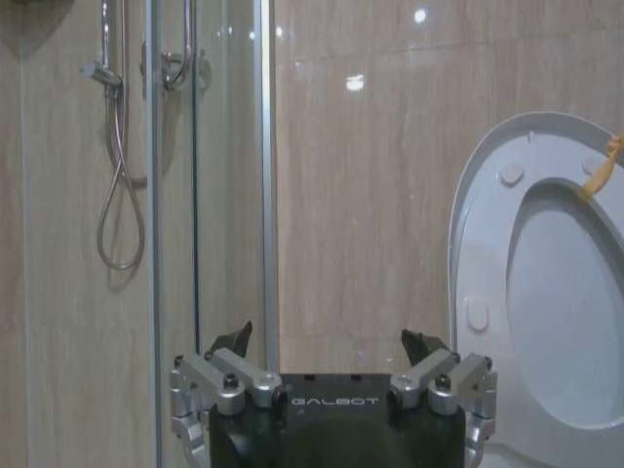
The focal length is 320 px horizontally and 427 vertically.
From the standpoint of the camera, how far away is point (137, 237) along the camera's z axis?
93.6 cm

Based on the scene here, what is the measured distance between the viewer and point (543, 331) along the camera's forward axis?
541 mm

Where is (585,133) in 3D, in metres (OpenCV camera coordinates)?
(0.482, -0.142, 0.546)

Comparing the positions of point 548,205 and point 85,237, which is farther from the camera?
point 85,237

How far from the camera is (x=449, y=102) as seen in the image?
32.84 inches

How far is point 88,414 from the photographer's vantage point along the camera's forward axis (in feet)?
3.168

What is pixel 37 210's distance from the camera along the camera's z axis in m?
0.980

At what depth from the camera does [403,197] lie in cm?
85.9

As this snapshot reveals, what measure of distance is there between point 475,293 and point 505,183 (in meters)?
0.163

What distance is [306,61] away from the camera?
92.0 centimetres

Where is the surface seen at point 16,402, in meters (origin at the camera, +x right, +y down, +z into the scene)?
(-0.941, 0.386, 0.994)

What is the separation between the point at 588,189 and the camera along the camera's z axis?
0.521 meters

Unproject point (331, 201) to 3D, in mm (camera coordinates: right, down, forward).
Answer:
(53, -82, 897)

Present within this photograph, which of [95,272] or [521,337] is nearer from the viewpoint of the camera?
[521,337]

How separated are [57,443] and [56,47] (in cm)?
92.9

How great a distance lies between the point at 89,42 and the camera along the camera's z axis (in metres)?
0.951

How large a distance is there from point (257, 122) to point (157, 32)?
44.8cm

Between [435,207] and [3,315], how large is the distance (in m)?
1.346

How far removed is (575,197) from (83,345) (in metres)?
1.281

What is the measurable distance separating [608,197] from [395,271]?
1.500ft

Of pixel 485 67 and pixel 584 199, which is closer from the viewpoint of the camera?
pixel 584 199
